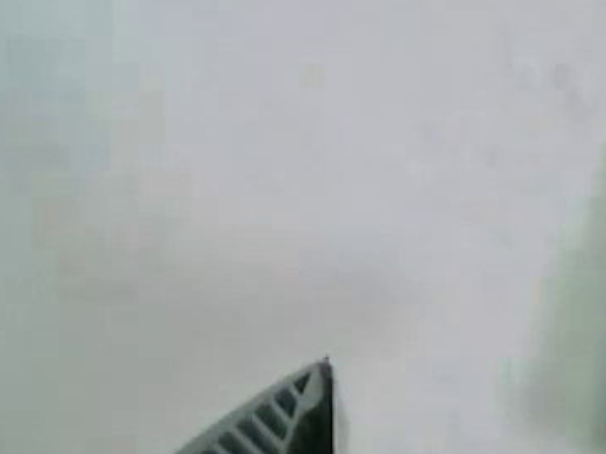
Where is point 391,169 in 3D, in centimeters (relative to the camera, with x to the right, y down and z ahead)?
(2.2, -1.4, 18.5)

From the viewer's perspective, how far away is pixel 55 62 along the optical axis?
202mm

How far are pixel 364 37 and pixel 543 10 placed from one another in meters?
0.041

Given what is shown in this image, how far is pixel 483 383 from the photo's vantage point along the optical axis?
0.190 m

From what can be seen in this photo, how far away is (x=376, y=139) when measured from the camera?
0.185 metres

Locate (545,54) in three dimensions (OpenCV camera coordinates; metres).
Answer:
(0.055, -0.039, 0.170)

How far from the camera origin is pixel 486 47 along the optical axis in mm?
173

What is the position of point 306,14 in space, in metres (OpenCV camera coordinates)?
(0.001, -0.051, 0.182)

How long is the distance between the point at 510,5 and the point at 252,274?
9.2 centimetres

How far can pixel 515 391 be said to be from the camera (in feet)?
0.618

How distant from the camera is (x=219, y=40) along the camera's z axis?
0.190m

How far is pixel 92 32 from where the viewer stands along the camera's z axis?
0.198 meters

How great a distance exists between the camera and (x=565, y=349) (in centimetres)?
18.3

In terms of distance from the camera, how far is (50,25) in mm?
200
